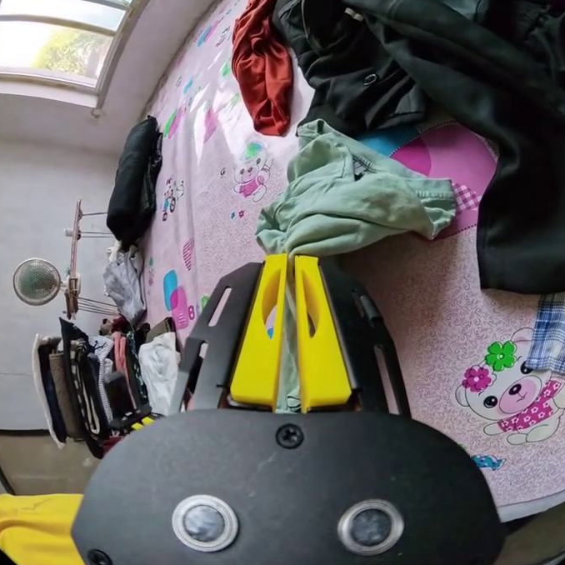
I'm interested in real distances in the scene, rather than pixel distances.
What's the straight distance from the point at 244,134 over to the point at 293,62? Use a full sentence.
The distance separating the point at 244,134 and the point at 293,62 is roughly 24.6 centimeters.
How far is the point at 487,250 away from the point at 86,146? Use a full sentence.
The distance of the point at 487,250 from the point at 86,146 is about 349.4 centimeters.
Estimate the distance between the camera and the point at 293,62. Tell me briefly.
The point at 293,62 is at a depth of 42.3 centimeters.
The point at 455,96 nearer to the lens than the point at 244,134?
yes
